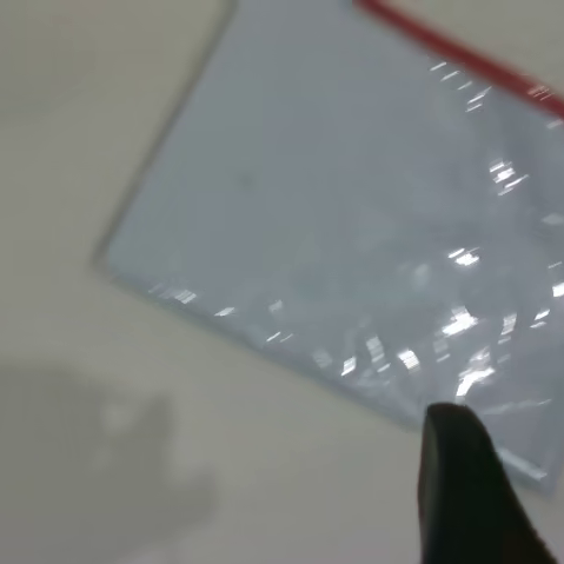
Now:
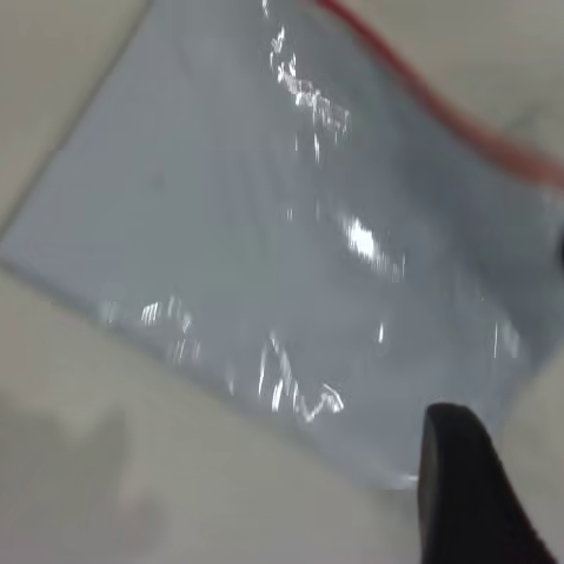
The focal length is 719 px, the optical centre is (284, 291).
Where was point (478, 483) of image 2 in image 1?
on the gripper
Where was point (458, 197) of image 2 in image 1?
[522, 149]
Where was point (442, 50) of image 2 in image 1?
[505, 0]
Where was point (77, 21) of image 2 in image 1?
out of view
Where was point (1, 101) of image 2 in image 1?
[75, 68]
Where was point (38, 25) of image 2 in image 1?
out of view
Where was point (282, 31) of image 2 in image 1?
out of view
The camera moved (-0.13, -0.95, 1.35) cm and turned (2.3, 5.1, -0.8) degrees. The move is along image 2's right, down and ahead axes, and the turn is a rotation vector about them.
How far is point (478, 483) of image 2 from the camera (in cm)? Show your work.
In image 1: it moves with the camera, so can't triangulate
Estimated depth ≈ 9.7 cm
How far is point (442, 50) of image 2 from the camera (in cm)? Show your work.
In image 1: (505, 0)
Lens distortion: small
With the camera's turn undone = (505, 0) rotated by (-2.3, -5.1, 0.8) degrees = (438, 42)
Disparity in y = 42 - 50 = -8 px, too small to triangulate
Estimated depth ≈ 50.5 cm
